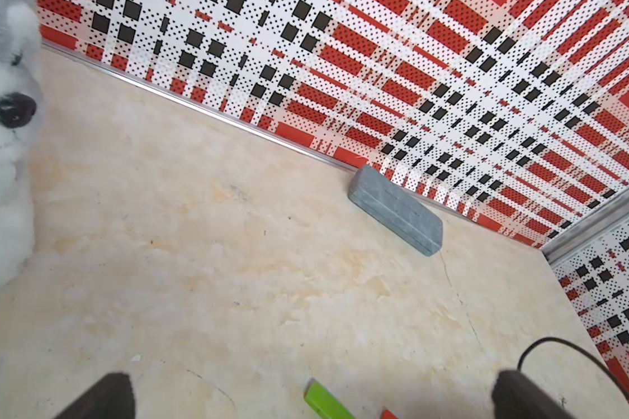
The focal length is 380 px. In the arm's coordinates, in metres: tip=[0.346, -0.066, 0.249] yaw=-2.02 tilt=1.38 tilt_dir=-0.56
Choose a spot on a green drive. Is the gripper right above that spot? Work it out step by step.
Green drive: pixel (330, 412)
Spot straight below the gripper: below the image
Gap right in the image: about 0.153 m
Gap up in the image: about 0.096 m
Image right, in the arm's axes = (cos(yaw), sin(yaw)) = (cos(-2.02), sin(-2.02)) = (-0.434, -0.901)
Image up, in the arm's axes = (-sin(yaw), cos(yaw)) = (0.901, -0.434)
Move = gap right * image right + gap up * image up = 0.153 * (-0.434, -0.901) + 0.096 * (0.901, -0.434) = (0.020, -0.180) m
Goal = tip + move = (0.346, -0.066) + (0.020, -0.180) = (0.366, -0.246) m
Distance to move = sqrt(0.020^2 + (-0.180)^2) = 0.181 m
Lined up (within 0.02 m)? 0.181 >= 0.02, so no
